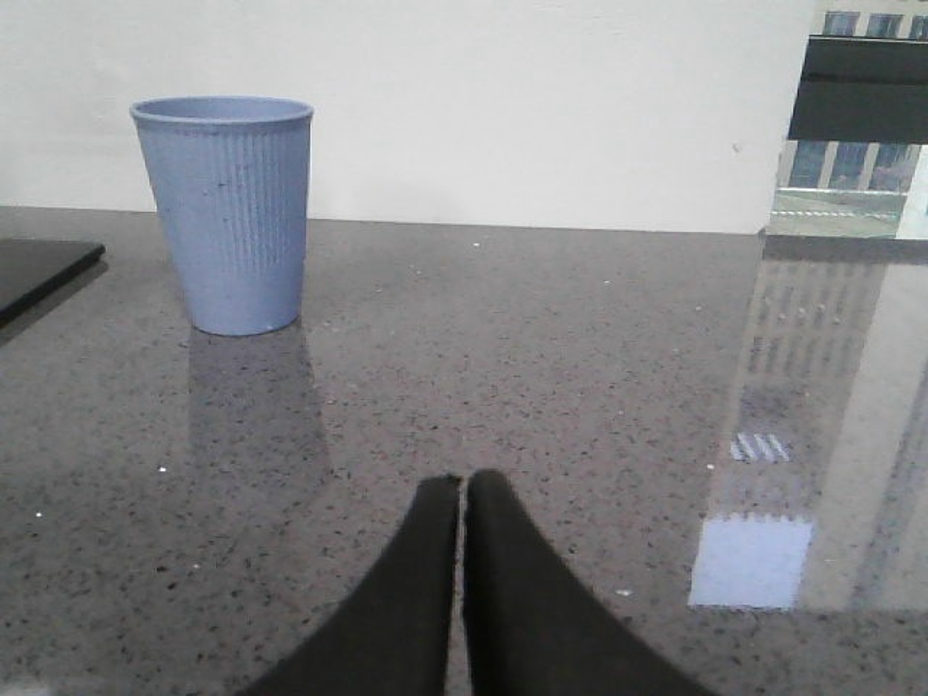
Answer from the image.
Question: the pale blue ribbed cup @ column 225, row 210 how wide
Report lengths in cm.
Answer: ~6.8 centimeters.

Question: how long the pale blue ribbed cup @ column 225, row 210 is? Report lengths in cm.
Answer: ~12.6 centimeters.

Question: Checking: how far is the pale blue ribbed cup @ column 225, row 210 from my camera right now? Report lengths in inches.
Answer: ~12.8 inches.

